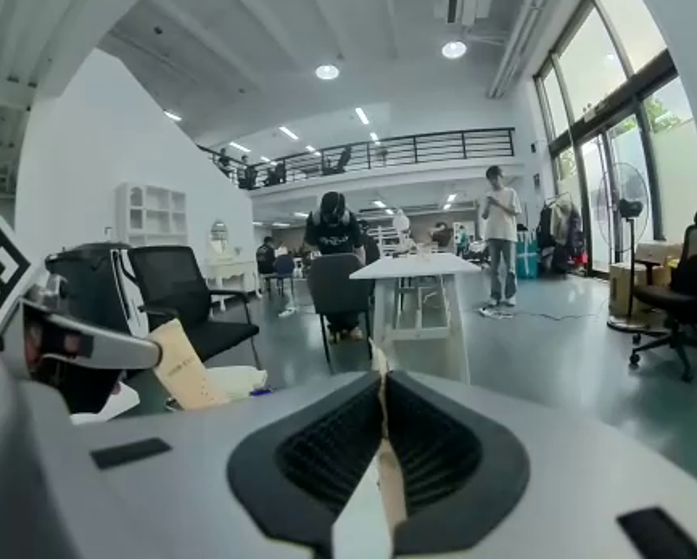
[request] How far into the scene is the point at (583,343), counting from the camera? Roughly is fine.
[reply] Depth: 128 centimeters.
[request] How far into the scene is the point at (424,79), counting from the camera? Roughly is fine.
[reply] Depth: 463 centimeters.
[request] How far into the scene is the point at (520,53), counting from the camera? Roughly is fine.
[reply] Depth: 282 centimeters.
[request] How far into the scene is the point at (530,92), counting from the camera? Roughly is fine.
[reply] Depth: 330 centimeters.
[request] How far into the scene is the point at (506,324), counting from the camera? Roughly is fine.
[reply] Depth: 197 centimeters.
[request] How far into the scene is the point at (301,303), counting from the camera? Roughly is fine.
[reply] Depth: 392 centimeters.
